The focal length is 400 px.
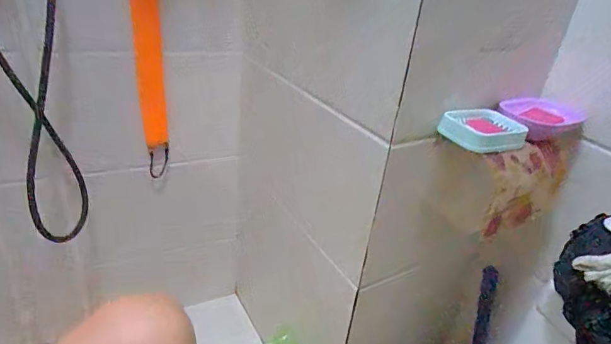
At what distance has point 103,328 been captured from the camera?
434 millimetres

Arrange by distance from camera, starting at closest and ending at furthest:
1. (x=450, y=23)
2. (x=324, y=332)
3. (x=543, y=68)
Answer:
(x=450, y=23)
(x=543, y=68)
(x=324, y=332)

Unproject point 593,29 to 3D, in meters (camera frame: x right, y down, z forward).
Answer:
(0.482, -0.239, 0.678)

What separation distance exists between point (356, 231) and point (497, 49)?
0.381 m

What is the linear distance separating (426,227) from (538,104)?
307 mm

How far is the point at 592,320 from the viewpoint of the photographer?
488 millimetres

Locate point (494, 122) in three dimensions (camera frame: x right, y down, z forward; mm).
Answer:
(308, -81, 660)

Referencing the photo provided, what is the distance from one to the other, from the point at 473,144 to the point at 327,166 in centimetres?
23.5

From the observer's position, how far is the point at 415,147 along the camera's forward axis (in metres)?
0.634

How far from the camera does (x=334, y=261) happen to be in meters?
0.751

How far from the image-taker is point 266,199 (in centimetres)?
70.3

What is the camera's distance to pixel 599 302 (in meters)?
0.486

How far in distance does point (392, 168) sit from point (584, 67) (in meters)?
0.395

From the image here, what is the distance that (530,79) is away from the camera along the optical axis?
2.365 ft

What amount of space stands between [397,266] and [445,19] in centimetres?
42.5

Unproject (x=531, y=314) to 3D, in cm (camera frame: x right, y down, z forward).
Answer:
(36.1, 22.7, 64.6)

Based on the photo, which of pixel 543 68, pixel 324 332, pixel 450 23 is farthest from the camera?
pixel 324 332

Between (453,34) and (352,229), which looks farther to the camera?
(352,229)

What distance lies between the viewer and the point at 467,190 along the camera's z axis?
2.075 feet

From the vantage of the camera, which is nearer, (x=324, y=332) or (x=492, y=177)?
(x=492, y=177)

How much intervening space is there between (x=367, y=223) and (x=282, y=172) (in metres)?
0.175

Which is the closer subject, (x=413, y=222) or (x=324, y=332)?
(x=413, y=222)

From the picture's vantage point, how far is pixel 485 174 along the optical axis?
61.3 cm
